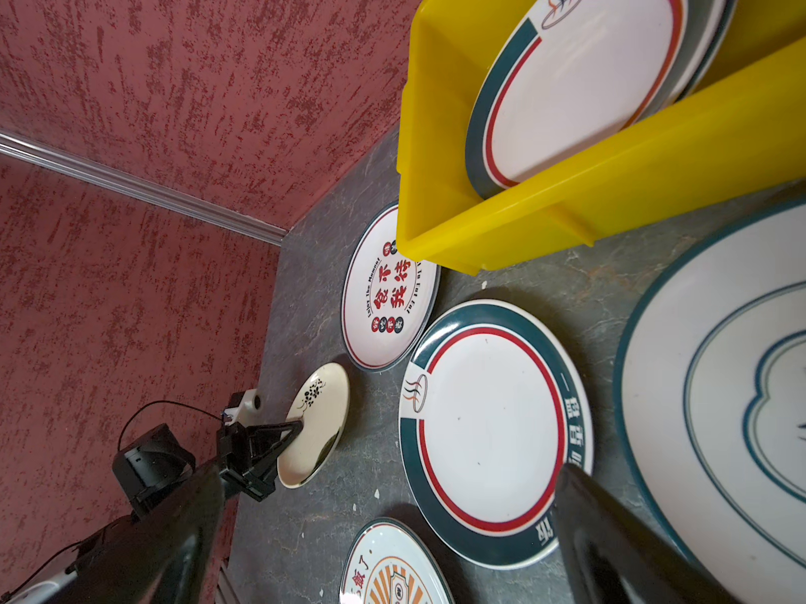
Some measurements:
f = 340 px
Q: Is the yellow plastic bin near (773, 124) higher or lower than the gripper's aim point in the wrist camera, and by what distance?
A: 0.084 m up.
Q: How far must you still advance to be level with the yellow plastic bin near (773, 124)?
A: 0.075 m in the pointing direction.
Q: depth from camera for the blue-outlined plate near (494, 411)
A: The depth is 0.269 m.
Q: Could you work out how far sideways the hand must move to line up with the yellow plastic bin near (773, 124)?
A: For the yellow plastic bin near (773, 124): 0.147 m right.
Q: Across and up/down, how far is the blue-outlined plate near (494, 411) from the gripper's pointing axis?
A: In the gripper's own frame, pointing the fingers straight at the blue-outlined plate near (494, 411) calls for a shift of 0.091 m right and 0.112 m down.
